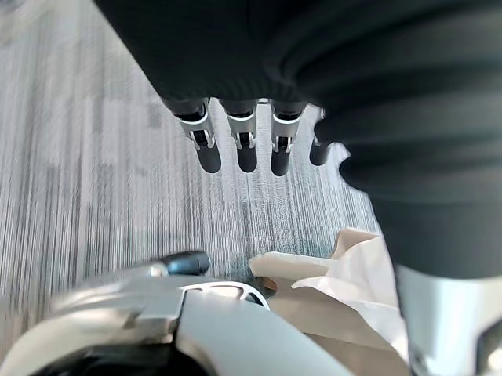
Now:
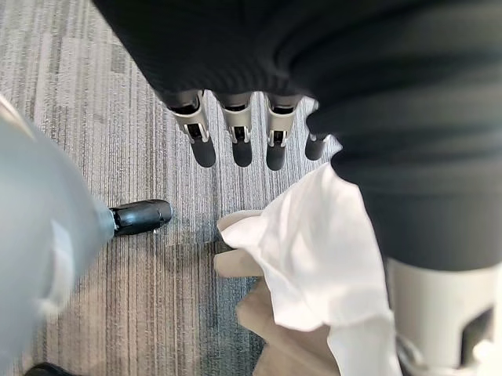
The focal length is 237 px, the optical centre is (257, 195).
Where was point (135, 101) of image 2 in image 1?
[172, 153]
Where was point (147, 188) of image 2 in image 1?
[186, 234]
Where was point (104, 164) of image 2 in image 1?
[147, 214]
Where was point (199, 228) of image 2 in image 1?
[234, 269]
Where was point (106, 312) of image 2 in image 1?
hidden
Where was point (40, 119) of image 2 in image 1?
[87, 177]
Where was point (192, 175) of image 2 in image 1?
[226, 218]
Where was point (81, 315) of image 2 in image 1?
hidden
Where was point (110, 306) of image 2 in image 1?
hidden
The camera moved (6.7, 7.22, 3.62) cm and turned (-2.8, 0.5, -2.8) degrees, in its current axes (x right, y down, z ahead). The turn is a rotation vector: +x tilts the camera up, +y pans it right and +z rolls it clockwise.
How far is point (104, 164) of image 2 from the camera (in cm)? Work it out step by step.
Match in image 1: (147, 214)
Lens distortion: small
Without the rotation = (147, 214) rotated by (2.8, -0.5, 2.8) degrees = (144, 197)
Disparity in x = 144 - 104 = 40 px
Pixels from centre = 144 - 257 = -113 px
Depth = (focal length * move right - pixels from centre * move ahead) / disparity = (237 * 6.7 - (-113) * 3.62) / 40 = (1587.9 - (-409.06)) / 40 = 1996.96 / 40 = 49.9 cm
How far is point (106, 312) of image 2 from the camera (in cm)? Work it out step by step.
Match in image 1: hidden, so can't triangulate
Depth by eye ~ 48.6 cm
